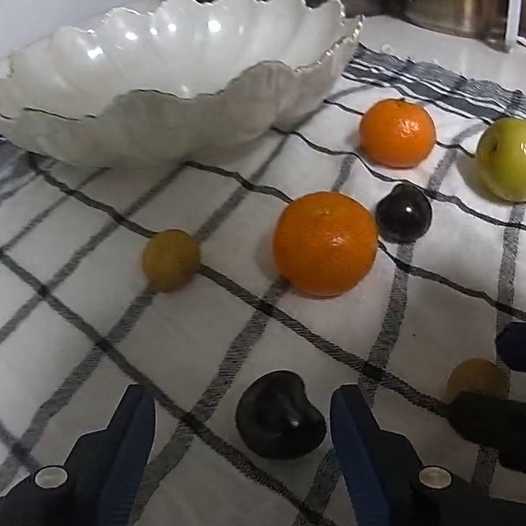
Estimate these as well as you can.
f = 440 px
The orange near (324, 246) measures 4 cm across.
Of the orange near (324, 246) and the white bowl near (177, 82), the camera is farther from the white bowl.
